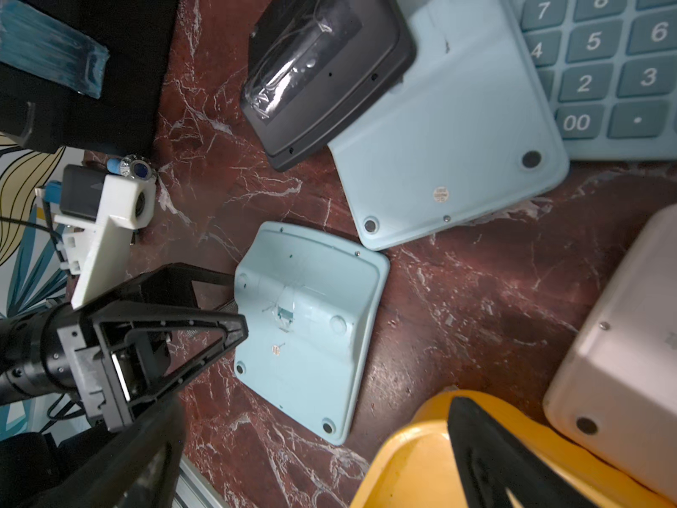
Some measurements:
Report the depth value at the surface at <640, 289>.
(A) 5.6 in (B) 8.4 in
A
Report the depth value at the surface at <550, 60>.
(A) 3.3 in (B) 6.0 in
B
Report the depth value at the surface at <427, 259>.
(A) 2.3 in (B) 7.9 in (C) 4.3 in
B
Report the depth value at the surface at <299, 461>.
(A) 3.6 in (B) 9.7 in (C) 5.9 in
B
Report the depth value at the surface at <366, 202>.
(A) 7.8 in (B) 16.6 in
A
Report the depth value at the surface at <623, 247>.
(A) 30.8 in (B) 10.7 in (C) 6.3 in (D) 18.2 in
C
